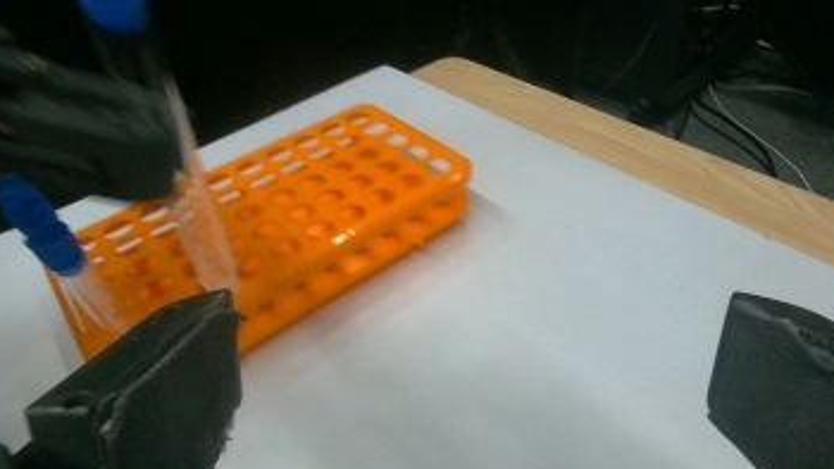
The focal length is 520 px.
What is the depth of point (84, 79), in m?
0.149
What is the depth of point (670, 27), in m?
1.322
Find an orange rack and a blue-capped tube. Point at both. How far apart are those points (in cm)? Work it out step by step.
Orange rack: pixel (339, 196), depth: about 32.3 cm
Blue-capped tube: pixel (27, 208), depth: about 20.8 cm
Difference across the image: about 11.1 cm
Depth difference = 32.3 - 20.8 = 11.5 cm
Distance = sqrt(difference across the image^2 + depth difference^2) = sqrt(11.1^2 + 11.5^2) = 16.0 cm
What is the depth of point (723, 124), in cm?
155.1
